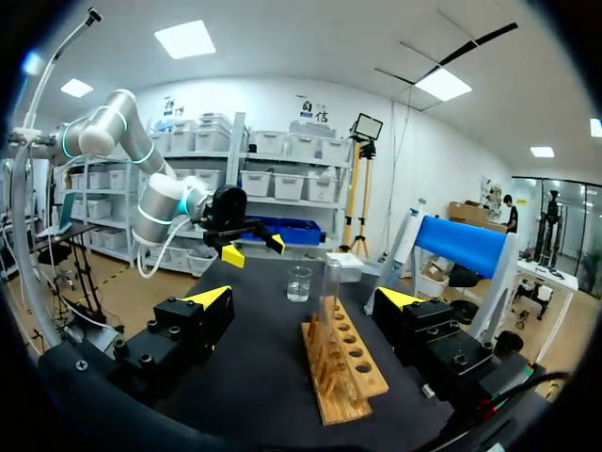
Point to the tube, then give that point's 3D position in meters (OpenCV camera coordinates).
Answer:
(331, 292), at (0.033, 0.089, 0.232)

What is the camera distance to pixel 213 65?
178.9 centimetres

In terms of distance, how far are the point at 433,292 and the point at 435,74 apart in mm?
2547

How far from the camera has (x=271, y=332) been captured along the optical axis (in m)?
0.366

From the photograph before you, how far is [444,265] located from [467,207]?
1.093 meters

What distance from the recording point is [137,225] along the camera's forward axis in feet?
1.142

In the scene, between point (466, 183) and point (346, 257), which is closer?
point (346, 257)

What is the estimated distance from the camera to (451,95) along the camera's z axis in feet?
5.538

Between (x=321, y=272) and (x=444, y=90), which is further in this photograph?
(x=444, y=90)

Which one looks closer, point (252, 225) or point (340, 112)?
point (252, 225)

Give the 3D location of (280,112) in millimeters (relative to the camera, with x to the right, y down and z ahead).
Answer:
(-312, -1376, 2270)

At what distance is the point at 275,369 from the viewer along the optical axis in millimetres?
265

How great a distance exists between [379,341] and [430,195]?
10.082 feet

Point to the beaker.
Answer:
(299, 282)

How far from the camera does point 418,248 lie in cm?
44.4

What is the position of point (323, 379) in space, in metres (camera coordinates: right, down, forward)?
(0.027, 0.234, 0.223)

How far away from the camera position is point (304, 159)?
1861 mm

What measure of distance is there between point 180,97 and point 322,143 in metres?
2.212

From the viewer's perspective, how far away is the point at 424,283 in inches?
78.80
